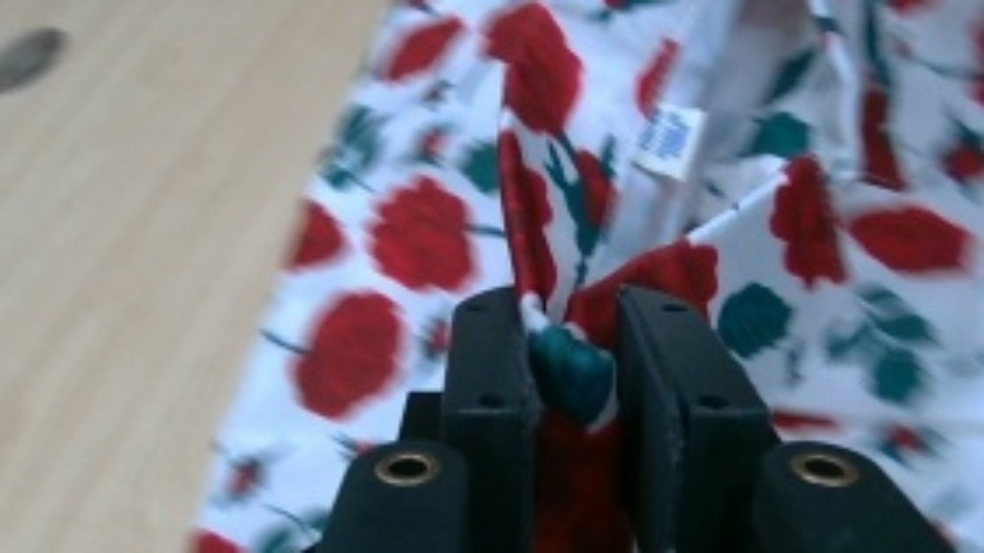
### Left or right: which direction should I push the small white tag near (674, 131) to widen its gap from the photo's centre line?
Right

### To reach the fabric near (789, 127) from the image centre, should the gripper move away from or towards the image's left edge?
Away from

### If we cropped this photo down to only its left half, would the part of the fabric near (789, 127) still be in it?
No

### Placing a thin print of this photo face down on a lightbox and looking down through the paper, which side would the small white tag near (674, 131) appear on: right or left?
Left

